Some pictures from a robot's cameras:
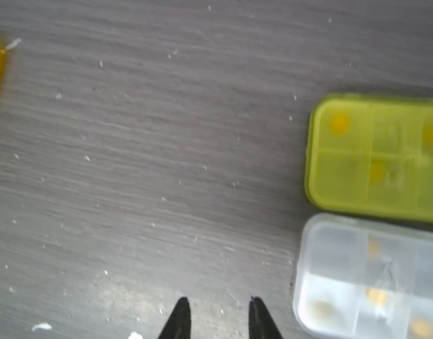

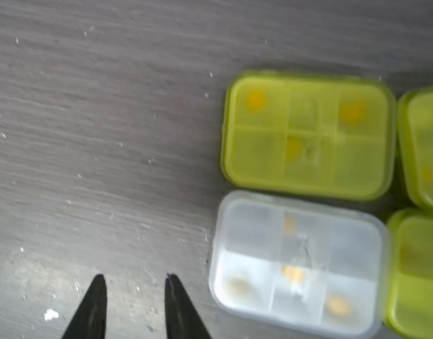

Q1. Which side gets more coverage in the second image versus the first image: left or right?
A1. right

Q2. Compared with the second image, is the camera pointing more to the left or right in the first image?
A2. left

